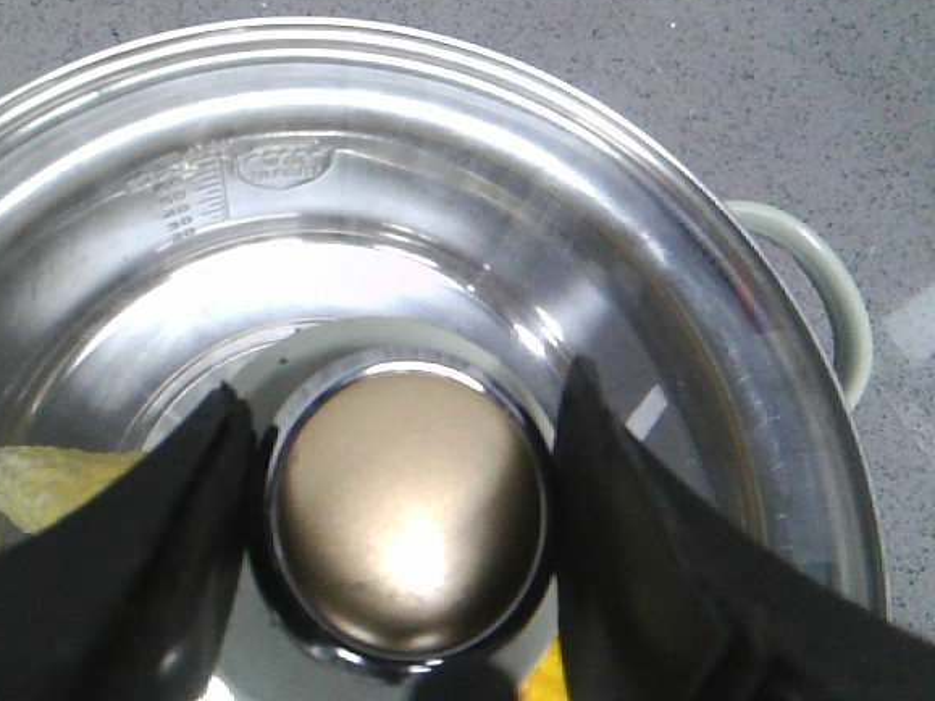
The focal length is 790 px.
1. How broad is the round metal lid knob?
3.7 cm
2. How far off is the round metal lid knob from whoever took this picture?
10.4 cm
